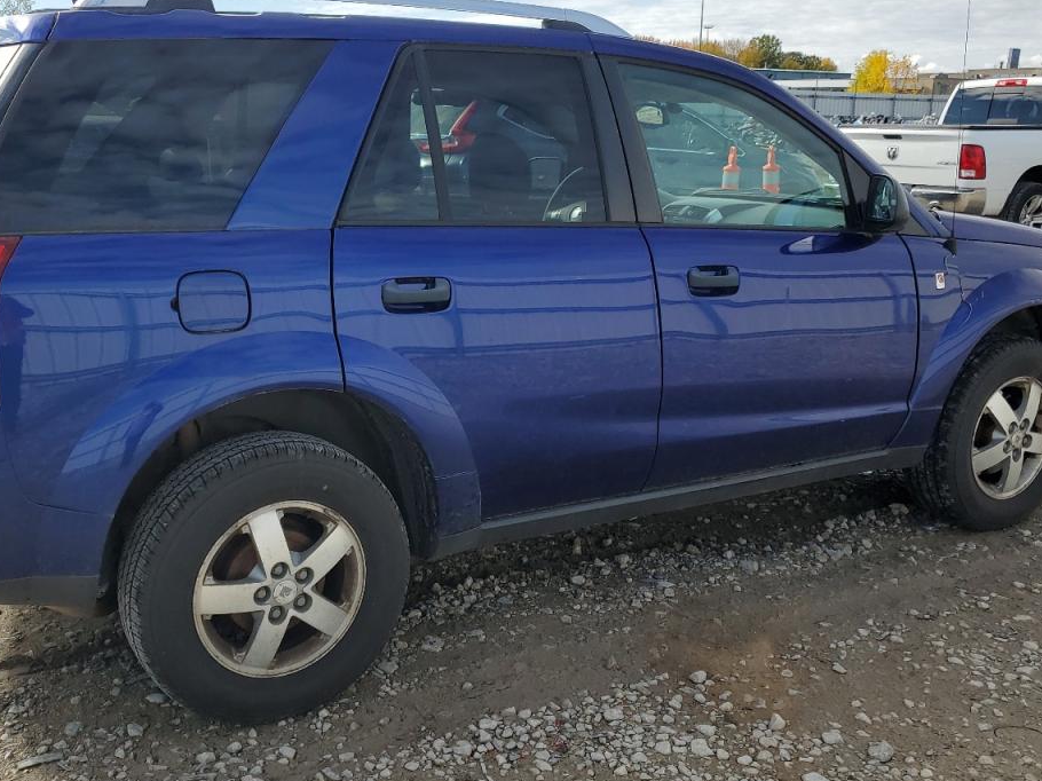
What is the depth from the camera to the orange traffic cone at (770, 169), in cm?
396.1
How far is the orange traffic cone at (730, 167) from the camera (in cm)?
390.6
